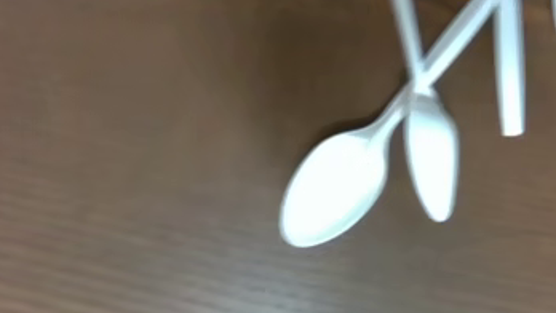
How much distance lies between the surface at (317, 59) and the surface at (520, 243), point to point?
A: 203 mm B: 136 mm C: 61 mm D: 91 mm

B

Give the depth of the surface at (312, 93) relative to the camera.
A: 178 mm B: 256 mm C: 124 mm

B

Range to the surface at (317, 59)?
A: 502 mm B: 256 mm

B

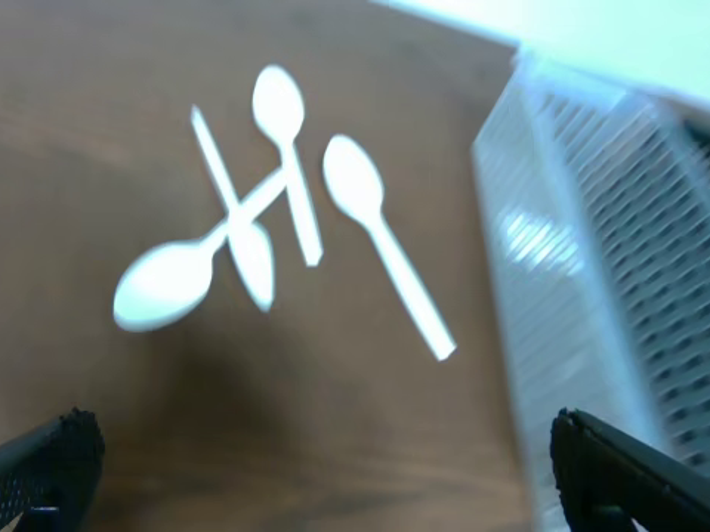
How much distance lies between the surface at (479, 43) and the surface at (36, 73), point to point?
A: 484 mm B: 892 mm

A

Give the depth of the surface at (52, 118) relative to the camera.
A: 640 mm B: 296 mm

B

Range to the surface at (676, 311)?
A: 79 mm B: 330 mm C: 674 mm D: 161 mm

B

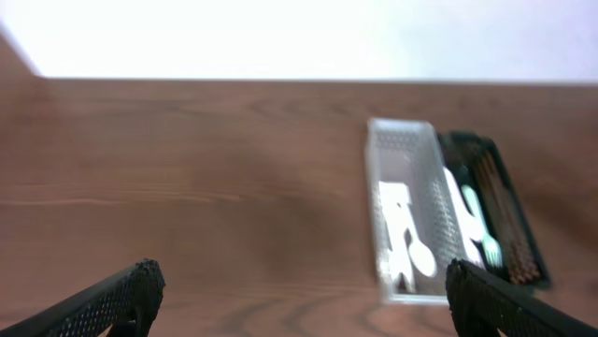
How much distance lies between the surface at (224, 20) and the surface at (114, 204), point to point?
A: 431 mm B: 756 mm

A

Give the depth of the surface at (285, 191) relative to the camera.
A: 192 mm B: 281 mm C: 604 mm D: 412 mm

C

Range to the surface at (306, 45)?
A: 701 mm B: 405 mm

A

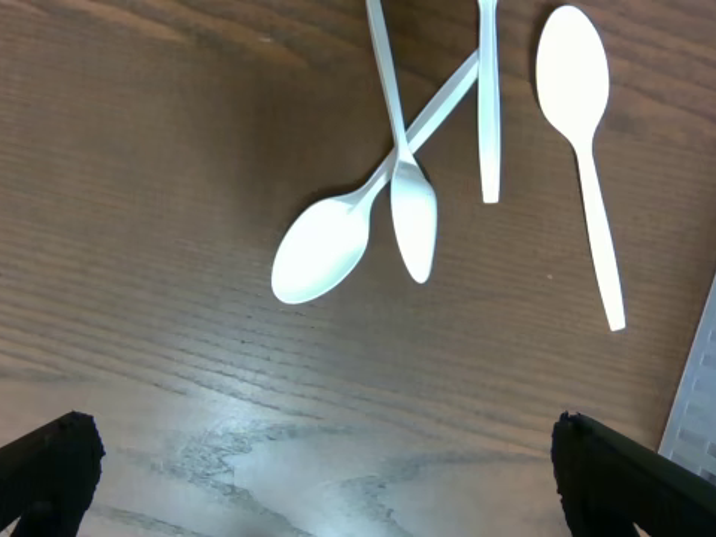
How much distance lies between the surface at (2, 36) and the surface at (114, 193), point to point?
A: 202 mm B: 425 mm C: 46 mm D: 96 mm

D

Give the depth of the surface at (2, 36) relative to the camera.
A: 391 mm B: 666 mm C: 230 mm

C

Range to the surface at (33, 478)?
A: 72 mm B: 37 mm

A

